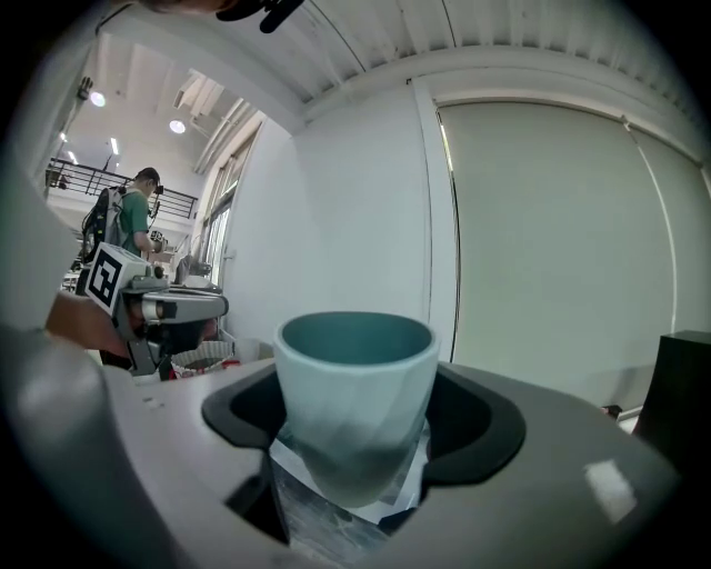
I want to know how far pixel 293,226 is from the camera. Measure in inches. 43.7 inches
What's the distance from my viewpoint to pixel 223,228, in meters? 2.716 meters
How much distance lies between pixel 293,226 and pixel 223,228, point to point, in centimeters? 278.4 centimeters
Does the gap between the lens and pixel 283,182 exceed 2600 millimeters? no
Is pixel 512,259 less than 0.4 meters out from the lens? no
